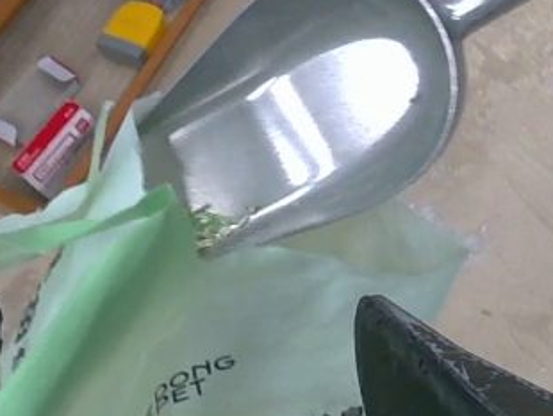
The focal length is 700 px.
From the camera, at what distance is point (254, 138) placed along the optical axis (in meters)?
0.258

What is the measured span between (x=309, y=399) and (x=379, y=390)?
5.43 inches

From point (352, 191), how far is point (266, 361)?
0.069 m

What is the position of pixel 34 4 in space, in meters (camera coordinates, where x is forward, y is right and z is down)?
(0.614, -0.221, -0.186)

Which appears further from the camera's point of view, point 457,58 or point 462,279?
point 462,279

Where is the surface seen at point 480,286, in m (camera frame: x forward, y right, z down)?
(0.455, 0.129, 0.050)

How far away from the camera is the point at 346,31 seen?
0.765ft

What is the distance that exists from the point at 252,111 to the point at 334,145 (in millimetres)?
34

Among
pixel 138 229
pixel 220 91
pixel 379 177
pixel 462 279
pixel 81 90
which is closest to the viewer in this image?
pixel 138 229

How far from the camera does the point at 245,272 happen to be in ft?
0.763

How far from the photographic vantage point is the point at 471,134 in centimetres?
49.9

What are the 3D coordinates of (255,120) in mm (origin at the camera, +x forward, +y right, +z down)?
(258, -8, -32)

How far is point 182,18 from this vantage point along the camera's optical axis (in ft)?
1.821

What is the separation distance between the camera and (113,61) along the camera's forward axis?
1.879 ft

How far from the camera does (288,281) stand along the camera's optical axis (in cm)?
23.9

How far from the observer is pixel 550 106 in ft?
1.636

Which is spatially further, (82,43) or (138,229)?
(82,43)

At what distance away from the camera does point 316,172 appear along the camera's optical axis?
0.250m

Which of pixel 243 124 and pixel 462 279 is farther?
pixel 462 279

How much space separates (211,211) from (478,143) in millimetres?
286

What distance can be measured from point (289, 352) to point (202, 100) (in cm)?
9.8

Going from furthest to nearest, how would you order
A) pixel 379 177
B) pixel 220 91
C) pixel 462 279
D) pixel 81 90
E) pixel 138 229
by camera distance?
pixel 81 90, pixel 462 279, pixel 220 91, pixel 379 177, pixel 138 229

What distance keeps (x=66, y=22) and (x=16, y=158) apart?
16.4 centimetres
